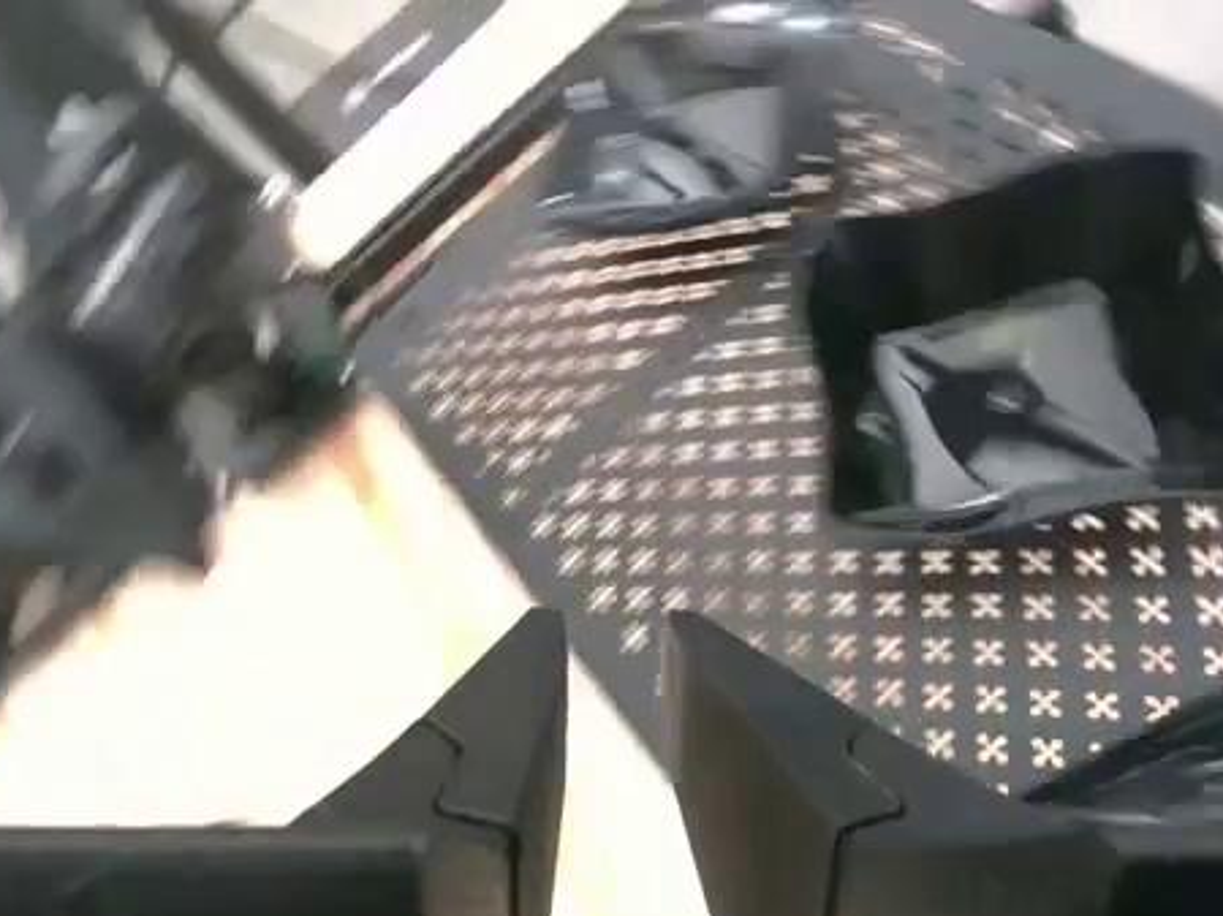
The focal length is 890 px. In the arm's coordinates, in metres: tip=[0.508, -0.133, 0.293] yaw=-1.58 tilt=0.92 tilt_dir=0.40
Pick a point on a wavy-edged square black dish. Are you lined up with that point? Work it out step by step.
Wavy-edged square black dish: pixel (1047, 354)
Spot straight below the gripper: (832, 790)
Gap right in the image ≈ 0.071 m
Gap up in the image ≈ 0.104 m
Image right, in the arm's axes = (cos(yaw), sin(yaw)) = (cos(-1.58), sin(-1.58)) = (-0.009, -1.000)
Image up, in the arm's axes = (-sin(yaw), cos(yaw)) = (1.000, -0.009)
Move = gap right × image right + gap up × image up = 0.071 × (-0.009, -1.000) + 0.104 × (1.000, -0.009) = (0.103, -0.072) m
Target = tip + move = (0.508, -0.133) + (0.103, -0.072) = (0.611, -0.205) m
Distance to move = √(0.103² + (-0.072)²) = 0.126 m
Lined up (within 0.02 m)? 0.126 ≥ 0.02, so no
